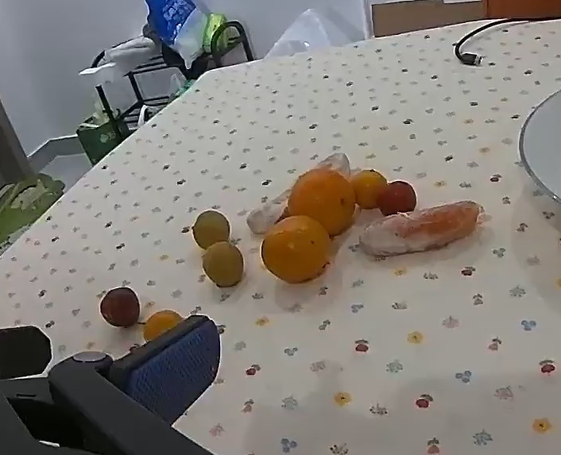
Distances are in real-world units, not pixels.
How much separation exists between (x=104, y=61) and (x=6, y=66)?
34.00 inches

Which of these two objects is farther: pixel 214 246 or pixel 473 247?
pixel 214 246

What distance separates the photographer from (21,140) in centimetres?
282.2

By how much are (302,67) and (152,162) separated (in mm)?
216

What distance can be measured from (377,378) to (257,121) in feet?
1.185

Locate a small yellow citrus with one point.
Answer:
[163,324]

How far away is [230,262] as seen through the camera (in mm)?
362

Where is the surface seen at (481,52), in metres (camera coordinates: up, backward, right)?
(0.176, -0.551, 0.198)

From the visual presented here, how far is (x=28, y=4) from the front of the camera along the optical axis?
245.9 centimetres

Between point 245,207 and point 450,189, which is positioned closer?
point 450,189

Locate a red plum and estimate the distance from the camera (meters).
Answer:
[119,306], 0.358 meters

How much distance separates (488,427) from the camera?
0.228 meters

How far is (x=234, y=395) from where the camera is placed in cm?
28.9

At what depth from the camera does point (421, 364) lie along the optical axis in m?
0.268

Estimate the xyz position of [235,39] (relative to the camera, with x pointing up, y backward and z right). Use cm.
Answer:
(66.5, -205.5, -17.6)

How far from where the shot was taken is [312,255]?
0.335m

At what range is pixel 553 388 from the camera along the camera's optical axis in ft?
0.751

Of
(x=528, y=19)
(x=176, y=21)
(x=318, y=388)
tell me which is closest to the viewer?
(x=318, y=388)

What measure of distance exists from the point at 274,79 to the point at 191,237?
30.0cm
